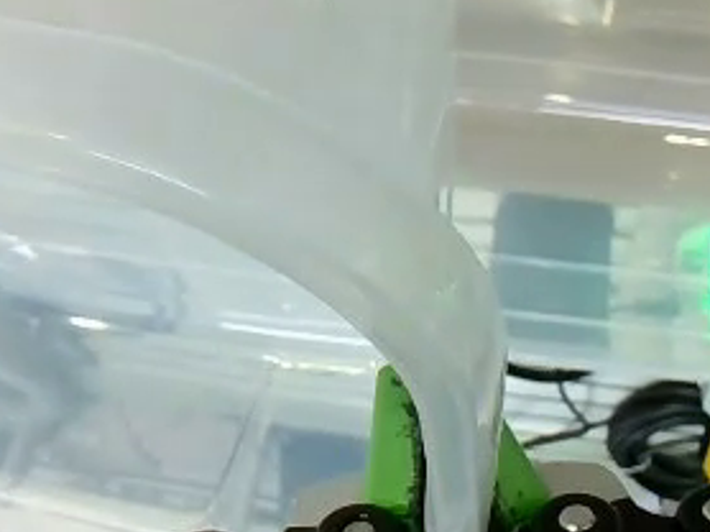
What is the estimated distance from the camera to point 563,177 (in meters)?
0.37

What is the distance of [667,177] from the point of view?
1.186 ft

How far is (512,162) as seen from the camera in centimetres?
37.2

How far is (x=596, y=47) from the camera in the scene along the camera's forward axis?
32.2cm

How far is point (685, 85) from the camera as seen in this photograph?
32.6 centimetres

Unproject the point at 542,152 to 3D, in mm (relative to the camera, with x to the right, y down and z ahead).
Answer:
(75, -46, 366)

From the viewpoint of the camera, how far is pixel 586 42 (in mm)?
321

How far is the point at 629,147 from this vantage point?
0.35 meters

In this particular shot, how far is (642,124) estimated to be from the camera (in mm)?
344

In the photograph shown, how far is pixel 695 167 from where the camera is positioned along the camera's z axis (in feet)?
1.16

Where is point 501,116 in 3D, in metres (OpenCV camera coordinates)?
(0.057, -0.058, 0.355)

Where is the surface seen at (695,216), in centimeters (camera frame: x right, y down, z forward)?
(14.2, -2.0, 36.8)
